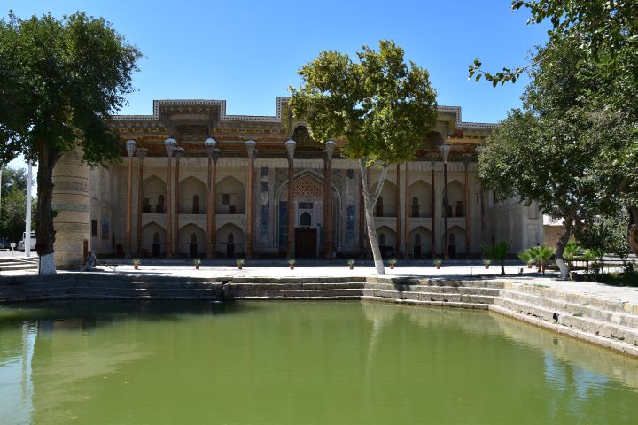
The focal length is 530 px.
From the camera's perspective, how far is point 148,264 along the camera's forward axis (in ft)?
74.0

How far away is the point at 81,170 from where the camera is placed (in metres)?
18.8

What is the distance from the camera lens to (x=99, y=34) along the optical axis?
51.5ft

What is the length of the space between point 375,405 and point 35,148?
13.9 meters

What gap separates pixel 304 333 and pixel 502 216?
22.3m

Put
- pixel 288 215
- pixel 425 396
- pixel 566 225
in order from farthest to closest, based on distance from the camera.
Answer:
pixel 288 215 > pixel 566 225 > pixel 425 396

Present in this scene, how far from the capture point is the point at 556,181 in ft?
45.9

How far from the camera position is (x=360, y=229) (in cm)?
2697

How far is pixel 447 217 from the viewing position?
97.5ft

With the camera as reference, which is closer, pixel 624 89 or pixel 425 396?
pixel 425 396

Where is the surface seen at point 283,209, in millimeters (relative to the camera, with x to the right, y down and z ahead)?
(-1966, -170, 28938)

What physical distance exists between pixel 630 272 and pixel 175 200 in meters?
19.5

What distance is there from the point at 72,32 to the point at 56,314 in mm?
8639

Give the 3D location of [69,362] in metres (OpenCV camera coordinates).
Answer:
(-3.10, 1.87, 6.56)

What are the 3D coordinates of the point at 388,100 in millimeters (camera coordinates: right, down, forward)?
(1909, -3076, 14500)

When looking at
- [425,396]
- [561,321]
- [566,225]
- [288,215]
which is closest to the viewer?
[425,396]

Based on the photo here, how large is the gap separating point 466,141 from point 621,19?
68.4 ft

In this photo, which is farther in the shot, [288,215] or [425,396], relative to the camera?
[288,215]

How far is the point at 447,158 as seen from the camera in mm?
27016

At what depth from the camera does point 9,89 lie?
484 inches

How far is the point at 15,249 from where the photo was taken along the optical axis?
38.5 metres

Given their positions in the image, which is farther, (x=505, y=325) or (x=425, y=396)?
(x=505, y=325)

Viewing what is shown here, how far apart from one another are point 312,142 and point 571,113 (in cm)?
1649
